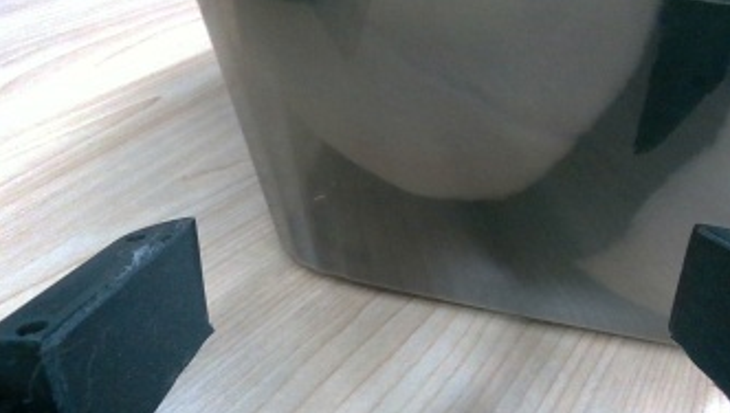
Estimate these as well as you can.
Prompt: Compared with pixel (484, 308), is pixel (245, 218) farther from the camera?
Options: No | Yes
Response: Yes

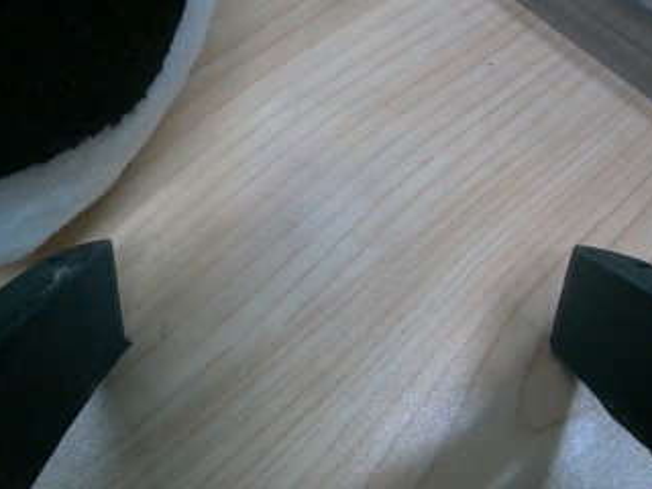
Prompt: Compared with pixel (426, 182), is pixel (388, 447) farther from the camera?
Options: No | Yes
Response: No

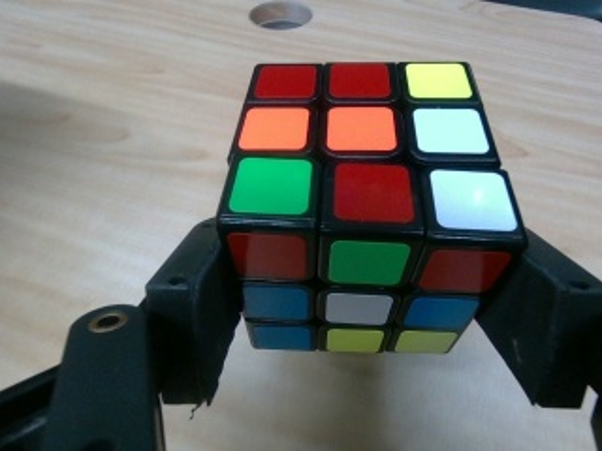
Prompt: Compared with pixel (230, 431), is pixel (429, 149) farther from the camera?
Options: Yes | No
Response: No

